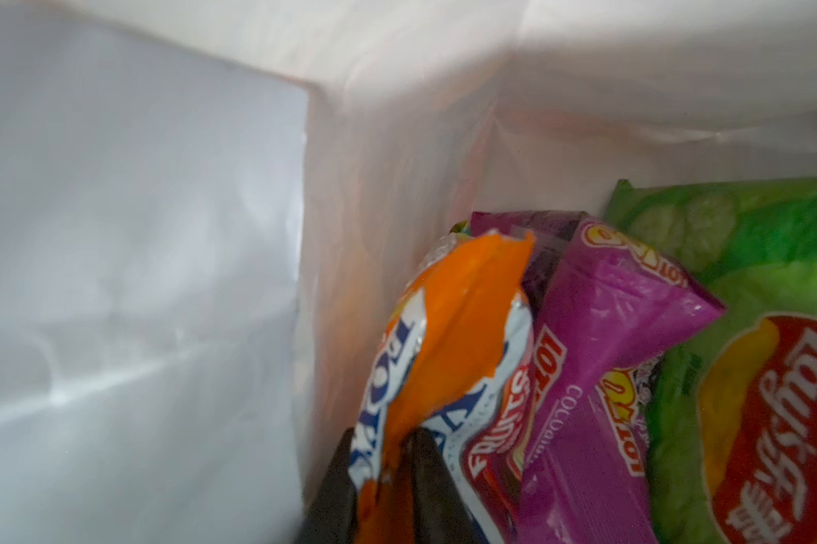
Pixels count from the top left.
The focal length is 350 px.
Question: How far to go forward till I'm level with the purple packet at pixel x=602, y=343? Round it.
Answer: The forward distance from the fingertips along the gripper's axis to the purple packet at pixel x=602, y=343 is 3 centimetres.

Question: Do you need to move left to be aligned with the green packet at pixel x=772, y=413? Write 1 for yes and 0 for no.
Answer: 0

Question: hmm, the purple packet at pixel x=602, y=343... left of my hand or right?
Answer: Relative to my fingers, the purple packet at pixel x=602, y=343 is on my right.

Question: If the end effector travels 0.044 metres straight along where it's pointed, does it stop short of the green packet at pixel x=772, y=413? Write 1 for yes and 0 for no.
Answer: 0

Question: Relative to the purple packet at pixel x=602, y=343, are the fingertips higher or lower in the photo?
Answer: The fingertips are lower in the photo.

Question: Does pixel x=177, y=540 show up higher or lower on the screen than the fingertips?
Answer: Pixel x=177, y=540 is lower in the picture.

